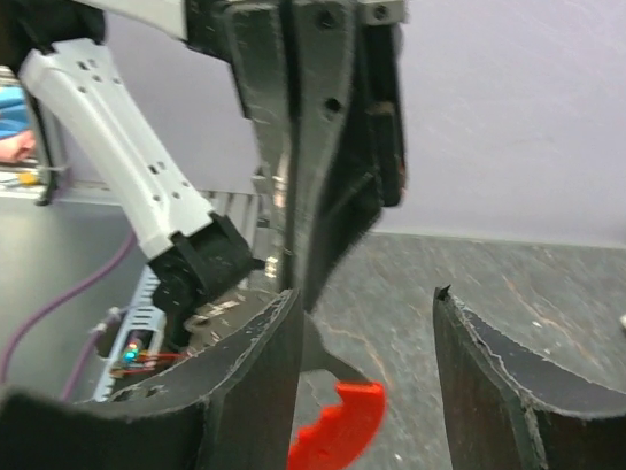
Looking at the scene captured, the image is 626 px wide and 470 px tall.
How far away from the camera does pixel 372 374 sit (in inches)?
21.51

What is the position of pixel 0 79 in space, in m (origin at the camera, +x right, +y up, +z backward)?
(-0.602, 0.301, -1.045)

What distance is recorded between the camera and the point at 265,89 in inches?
7.99

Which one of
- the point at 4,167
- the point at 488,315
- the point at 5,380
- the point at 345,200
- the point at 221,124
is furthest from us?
the point at 4,167

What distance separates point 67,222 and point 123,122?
315 millimetres

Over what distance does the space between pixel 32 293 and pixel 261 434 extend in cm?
60.0

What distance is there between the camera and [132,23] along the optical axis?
0.68 metres

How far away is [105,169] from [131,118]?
0.05 metres

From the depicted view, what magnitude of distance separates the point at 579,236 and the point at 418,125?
396 millimetres

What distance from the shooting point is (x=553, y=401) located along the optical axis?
64 mm

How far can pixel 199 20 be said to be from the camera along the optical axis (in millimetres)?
320

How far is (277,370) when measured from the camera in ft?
0.33

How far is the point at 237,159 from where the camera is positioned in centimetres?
79.7

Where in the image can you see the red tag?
(339, 432)

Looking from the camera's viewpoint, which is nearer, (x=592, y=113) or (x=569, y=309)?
(x=569, y=309)

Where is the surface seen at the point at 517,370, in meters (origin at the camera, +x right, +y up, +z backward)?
(0.035, -0.023, -0.081)

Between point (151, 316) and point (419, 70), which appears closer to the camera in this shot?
point (151, 316)

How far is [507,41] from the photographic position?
2.221 feet
